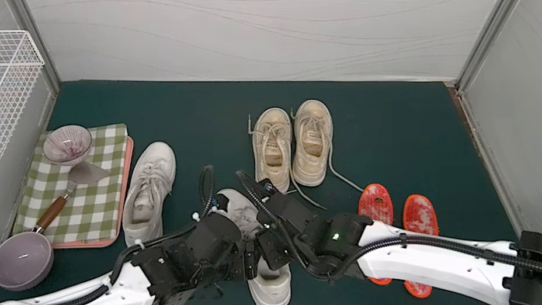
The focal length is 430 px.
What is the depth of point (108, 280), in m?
0.524
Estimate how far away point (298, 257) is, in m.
0.621
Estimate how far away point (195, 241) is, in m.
0.633
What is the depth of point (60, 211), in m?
0.967
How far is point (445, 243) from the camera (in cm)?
51.3
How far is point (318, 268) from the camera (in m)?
0.592
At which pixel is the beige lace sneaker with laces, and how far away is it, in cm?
(313, 129), 105.2 cm
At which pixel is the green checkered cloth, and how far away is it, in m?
(93, 213), 0.966 m
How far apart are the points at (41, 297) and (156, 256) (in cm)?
16.3
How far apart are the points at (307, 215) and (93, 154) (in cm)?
64.9
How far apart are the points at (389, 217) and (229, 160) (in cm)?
39.6
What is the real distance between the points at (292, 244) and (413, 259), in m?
0.170
